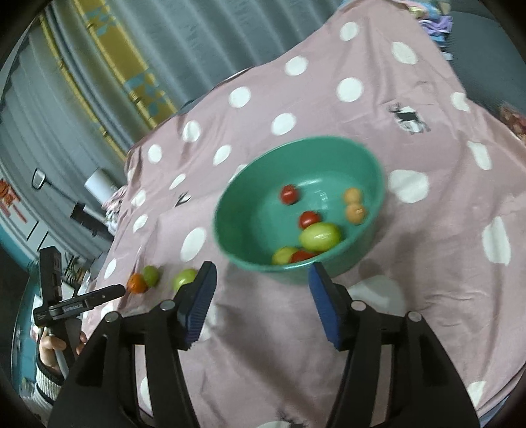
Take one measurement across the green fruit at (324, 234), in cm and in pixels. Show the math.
Real size ≈ 4.6 cm
Edges: (302, 246), (338, 228)
Apparent size = √((338 − 302)² + (246 − 228)²) = 40 px
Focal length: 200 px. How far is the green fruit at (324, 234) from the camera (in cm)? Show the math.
Depth = focal length × real size / apparent size = 200 × 4.6 / 40 = 23.0 cm
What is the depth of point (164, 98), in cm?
91.7
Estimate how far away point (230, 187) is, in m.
0.288
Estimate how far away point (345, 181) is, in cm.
27.4
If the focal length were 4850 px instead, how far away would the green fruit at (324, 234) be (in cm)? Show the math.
Depth = focal length × real size / apparent size = 4850 × 4.6 / 40 = 557.8 cm
